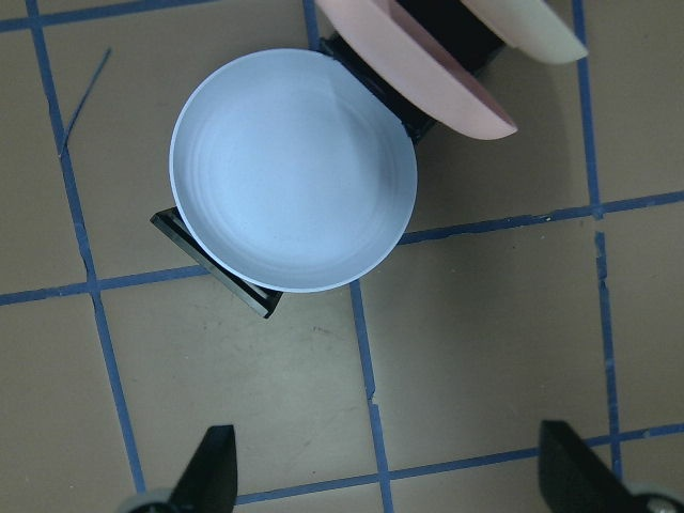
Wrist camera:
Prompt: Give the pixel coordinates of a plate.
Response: (294,169)

